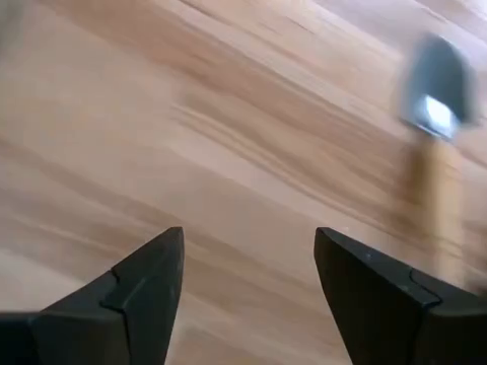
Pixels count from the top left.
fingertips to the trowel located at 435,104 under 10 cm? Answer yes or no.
No.
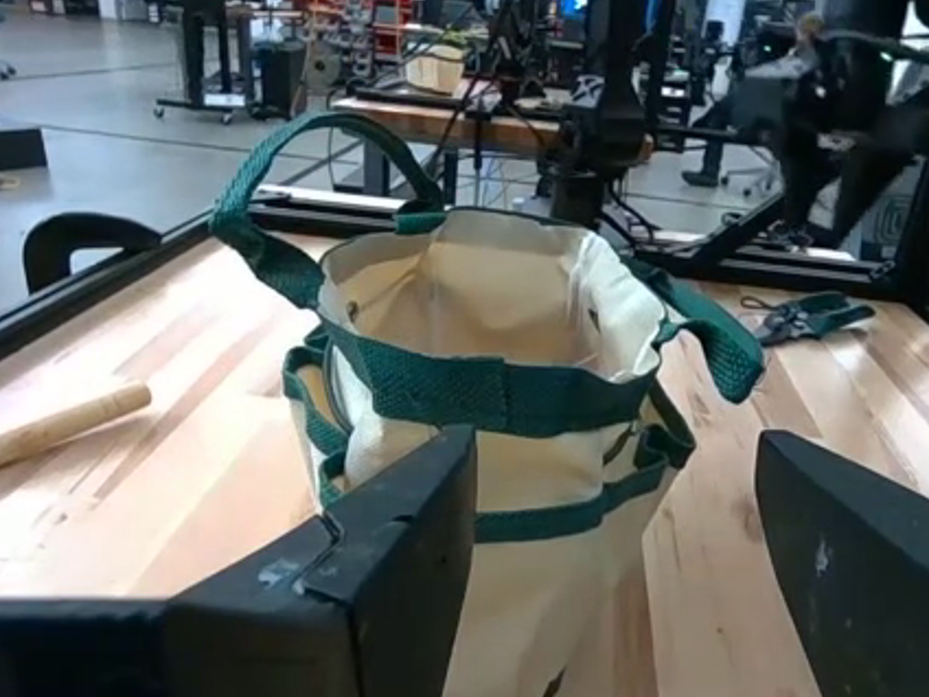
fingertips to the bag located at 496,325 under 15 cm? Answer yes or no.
No.
